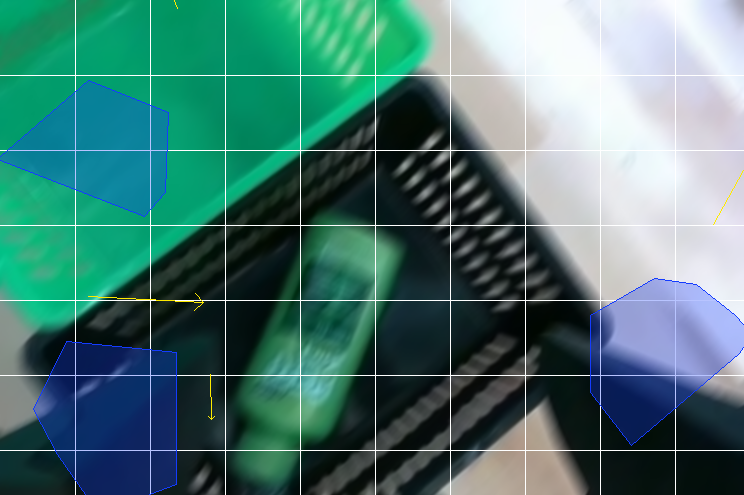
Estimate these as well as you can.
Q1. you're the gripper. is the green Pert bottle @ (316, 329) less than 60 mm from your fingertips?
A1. no

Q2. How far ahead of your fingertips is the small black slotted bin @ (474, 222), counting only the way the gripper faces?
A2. about 101 mm

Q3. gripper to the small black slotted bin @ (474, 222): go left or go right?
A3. right

